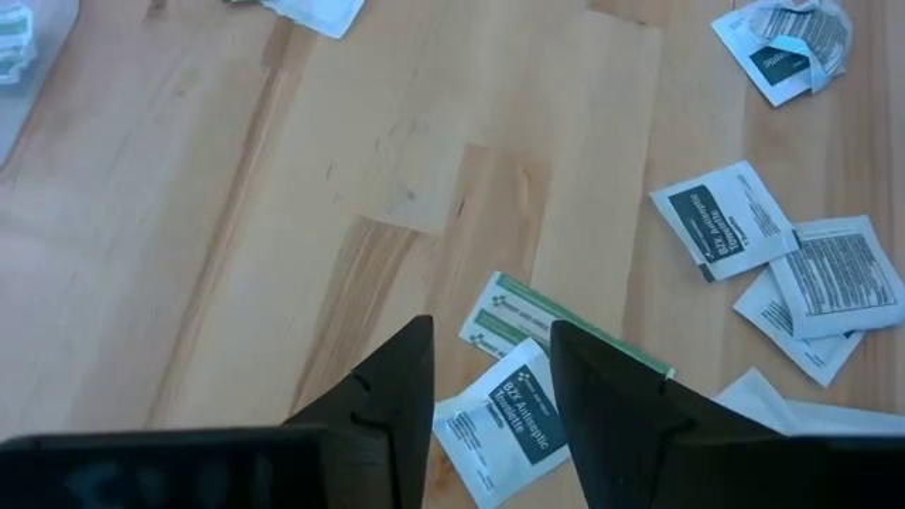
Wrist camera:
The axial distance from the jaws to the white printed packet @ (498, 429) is 6 cm.
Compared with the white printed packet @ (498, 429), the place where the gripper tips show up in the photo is higher.
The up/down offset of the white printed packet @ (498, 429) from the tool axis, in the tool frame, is 8 cm down.
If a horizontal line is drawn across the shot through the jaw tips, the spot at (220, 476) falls below it.
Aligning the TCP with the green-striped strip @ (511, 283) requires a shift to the right.
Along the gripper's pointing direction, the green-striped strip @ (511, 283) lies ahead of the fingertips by 9 cm.
